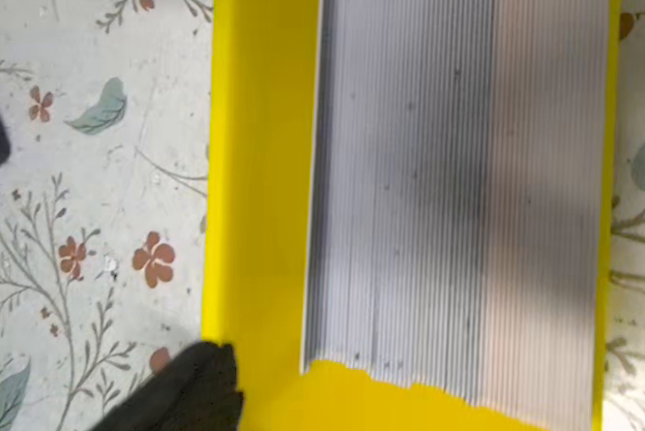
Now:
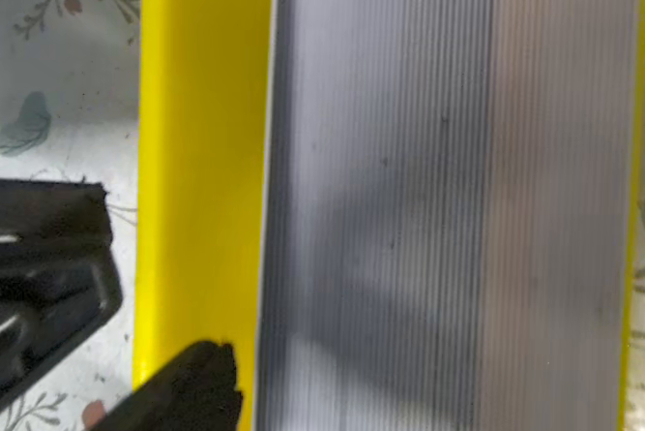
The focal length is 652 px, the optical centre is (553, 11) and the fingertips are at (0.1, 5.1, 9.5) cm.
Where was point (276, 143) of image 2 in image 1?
[322, 100]
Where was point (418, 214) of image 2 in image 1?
[435, 148]
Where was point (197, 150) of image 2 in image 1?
[258, 120]
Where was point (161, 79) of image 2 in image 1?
[229, 57]
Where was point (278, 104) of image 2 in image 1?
[324, 68]
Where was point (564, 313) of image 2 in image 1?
[553, 225]
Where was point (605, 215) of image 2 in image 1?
[585, 144]
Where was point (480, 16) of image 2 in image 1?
out of view
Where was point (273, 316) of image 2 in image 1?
[319, 241]
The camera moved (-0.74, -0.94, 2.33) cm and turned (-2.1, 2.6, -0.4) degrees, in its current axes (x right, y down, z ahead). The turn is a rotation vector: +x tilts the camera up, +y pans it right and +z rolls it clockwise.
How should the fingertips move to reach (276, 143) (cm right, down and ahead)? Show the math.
In image 1: (322, 100)
Lens distortion: small
Without the rotation = (322, 100) rotated by (2.1, -2.6, 0.4) degrees = (289, 75)
Parallax in y = 75 − 143 = -68 px
Pixels from centre = 75 − 11 = 64 px
Depth = (focal length × move down − pixels from centre × move ahead) ÷ parallax = (652 × (-0.94) − 64 × 2.33) ÷ (-68) = (-612.88 − 149.12) ÷ (-68) = -762 ÷ (-68) = 11.2 cm
Right of the camera ≈ -4.8 cm
Down from the camera ≈ 2.1 cm
Offset = (right, down, depth) − fingertips = (-4.8, 2.1, 11.2) − (0.1, 5.1, 9.5) = (-4.9, -3.0, 1.7) cm
Would the fingertips close on that exact spot? no
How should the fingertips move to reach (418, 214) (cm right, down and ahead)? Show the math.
In image 1: (435, 148)
Lens distortion: small
Without the rotation = (435, 148) rotated by (2.1, -2.6, 0.4) degrees = (404, 123)
Parallax in y = 123 − 214 = -91 px
Pixels from centre = 123 − 11 = 112 px
Depth = (focal length × move down − pixels from centre × move ahead) ÷ parallax = (652 × (-0.94) − 112 × 2.33) ÷ (-91) = (-612.88 − 260.96) ÷ (-91) = -873.84 ÷ (-91) = 9.6 cm
Right of the camera ≈ -2.0 cm
Down from the camera ≈ 2.8 cm
Offset = (right, down, depth) − fingertips = (-2.0, 2.8, 9.6) − (0.1, 5.1, 9.5) = (-2.1, -2.3, 0.1) cm
Would the fingertips close on that exact spot? no
